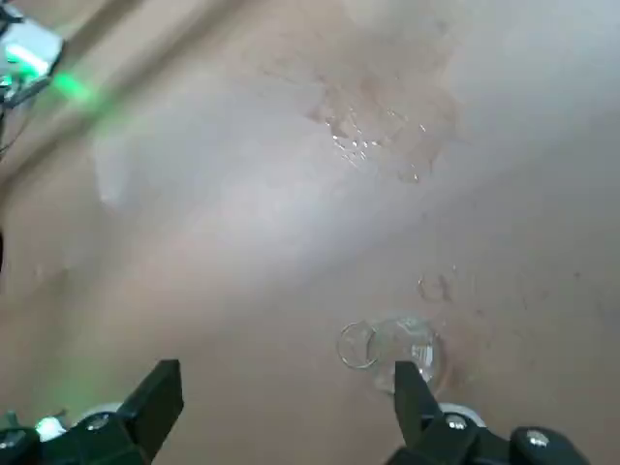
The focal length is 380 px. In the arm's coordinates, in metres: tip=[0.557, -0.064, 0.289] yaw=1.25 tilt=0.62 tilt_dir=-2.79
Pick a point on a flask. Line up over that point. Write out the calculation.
Flask: pixel (396, 349)
Going straight down, the gripper lands at: (414, 369)
Offset right in the picture ≈ -0.017 m
Offset up in the picture ≈ 0.022 m
Picture right, in the arm's axes = (cos(yaw), sin(yaw)) = (cos(1.25), sin(1.25)) = (0.315, 0.949)
Picture up, in the arm's axes = (-sin(yaw), cos(yaw)) = (-0.949, 0.315)
Move = offset right × picture right + offset up × picture up = -0.017 × (0.315, 0.949) + 0.022 × (-0.949, 0.315) = (-0.026, -0.009) m
Goal = tip + move = (0.557, -0.064) + (-0.026, -0.009) = (0.531, -0.073) m
Distance to move = √((-0.026)² + (-0.009)²) = 0.028 m
Lined up before the move (within 0.02 m)? 0.028 ≥ 0.02, so no
